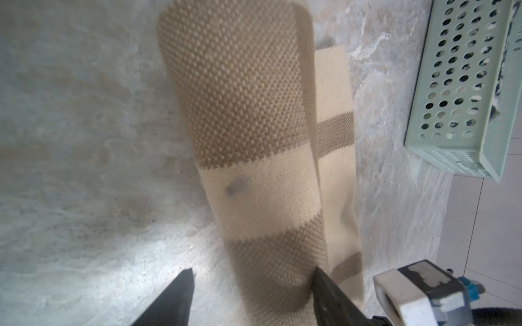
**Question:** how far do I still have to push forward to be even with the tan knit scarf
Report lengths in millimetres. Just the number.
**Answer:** 11

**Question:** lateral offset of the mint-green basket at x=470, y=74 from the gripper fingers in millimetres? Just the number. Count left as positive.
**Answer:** -287

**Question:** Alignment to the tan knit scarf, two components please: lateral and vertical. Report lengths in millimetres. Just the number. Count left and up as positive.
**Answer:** -4, +75

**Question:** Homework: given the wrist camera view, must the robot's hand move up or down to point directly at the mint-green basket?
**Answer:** up

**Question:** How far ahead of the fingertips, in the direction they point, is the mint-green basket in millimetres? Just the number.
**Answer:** 208

